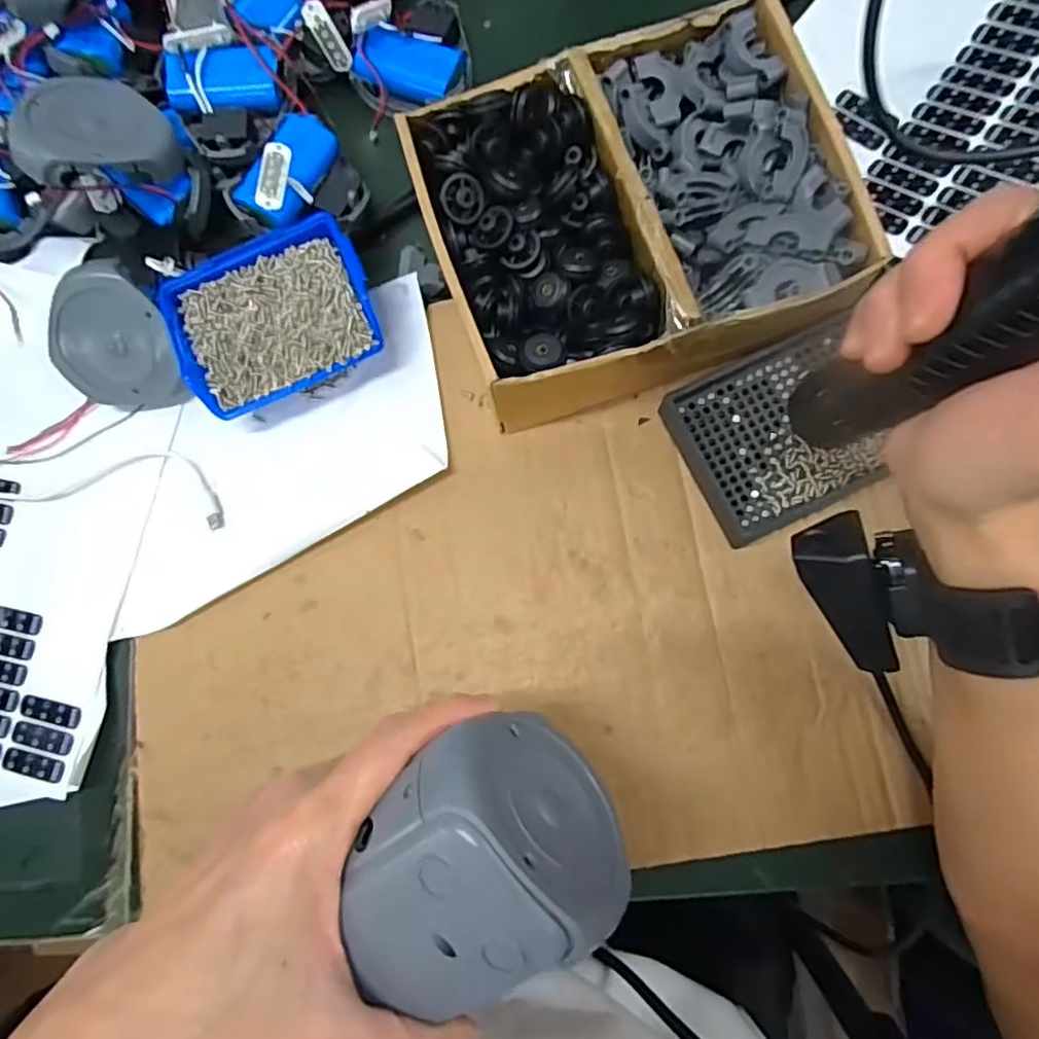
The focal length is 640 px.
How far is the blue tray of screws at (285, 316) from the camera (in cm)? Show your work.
Edges: (175, 356), (366, 279)
Real span ≈ 11.9 cm
Span in the image = sqrt((366 - 175)^2 + (356 - 279)^2) = 206 px
Distance from the camera = focal length * real span / span in the image = 640 * 11.9 / 206 = 37.0 cm
